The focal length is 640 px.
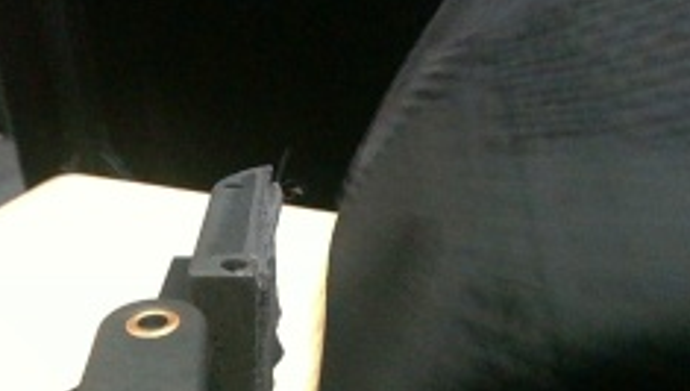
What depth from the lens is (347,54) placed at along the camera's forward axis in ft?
3.766

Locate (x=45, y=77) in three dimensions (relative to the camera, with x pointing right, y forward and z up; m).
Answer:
(-0.719, 1.472, 0.283)

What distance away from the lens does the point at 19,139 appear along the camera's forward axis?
151.0 cm

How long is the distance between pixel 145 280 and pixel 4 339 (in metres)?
0.112

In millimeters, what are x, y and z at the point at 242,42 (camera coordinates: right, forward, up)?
(-202, 1237, 298)

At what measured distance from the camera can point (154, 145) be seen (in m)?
1.477

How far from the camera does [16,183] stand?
2190 mm

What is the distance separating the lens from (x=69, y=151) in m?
1.531

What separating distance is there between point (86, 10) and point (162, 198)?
934mm

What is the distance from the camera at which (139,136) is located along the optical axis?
4.874 feet

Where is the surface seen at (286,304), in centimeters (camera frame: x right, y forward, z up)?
(-4.4, 47.2, -8.1)

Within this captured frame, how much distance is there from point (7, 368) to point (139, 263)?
0.478ft

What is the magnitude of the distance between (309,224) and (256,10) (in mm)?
720

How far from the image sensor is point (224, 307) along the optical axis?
8.1 centimetres

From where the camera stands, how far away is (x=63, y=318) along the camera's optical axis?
45.2cm

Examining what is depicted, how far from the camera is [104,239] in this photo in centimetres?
56.3

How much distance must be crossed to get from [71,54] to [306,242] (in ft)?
3.476
